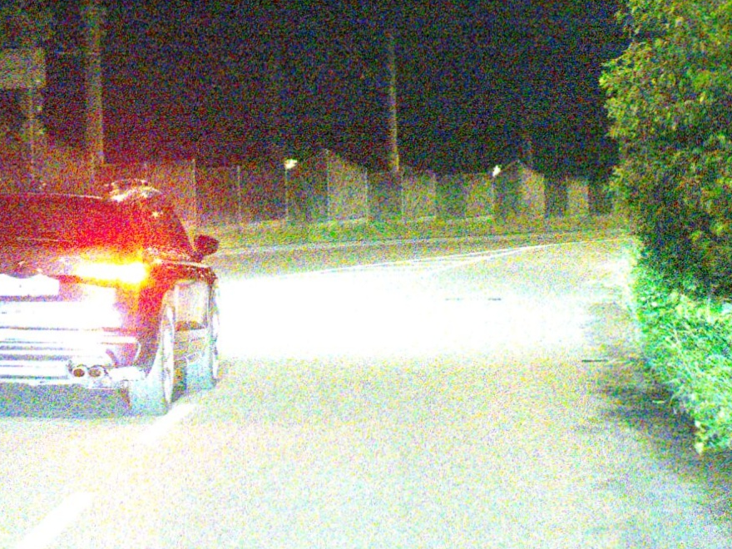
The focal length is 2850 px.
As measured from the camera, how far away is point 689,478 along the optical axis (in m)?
15.8

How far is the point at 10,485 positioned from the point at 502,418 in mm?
5689

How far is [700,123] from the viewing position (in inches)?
706

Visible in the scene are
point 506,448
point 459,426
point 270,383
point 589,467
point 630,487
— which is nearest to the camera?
point 630,487

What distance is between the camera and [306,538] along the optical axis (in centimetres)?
1277

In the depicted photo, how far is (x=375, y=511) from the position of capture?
45.8 feet

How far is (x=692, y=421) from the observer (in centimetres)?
1988

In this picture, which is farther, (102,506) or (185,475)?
(185,475)

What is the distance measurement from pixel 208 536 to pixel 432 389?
9.90 m

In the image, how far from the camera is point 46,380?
712 inches

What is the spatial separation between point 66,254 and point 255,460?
229 centimetres

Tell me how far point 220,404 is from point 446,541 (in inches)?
310

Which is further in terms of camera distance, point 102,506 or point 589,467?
point 589,467

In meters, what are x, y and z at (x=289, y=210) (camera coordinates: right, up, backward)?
(-2.06, 1.73, -77.18)

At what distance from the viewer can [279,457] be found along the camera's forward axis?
16701mm

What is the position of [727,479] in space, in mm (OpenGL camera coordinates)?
(2008, -1130, -15906)

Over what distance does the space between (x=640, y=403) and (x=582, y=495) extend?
6944mm

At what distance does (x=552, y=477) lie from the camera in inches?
622

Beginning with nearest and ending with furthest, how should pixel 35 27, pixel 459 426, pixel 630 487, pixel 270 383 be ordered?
pixel 630 487 → pixel 459 426 → pixel 270 383 → pixel 35 27

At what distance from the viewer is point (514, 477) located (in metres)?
15.7

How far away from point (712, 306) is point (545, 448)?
1.47m

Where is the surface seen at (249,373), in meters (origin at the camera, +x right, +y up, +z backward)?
(-0.97, -0.82, -23.90)

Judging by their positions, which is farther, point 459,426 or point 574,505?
point 459,426
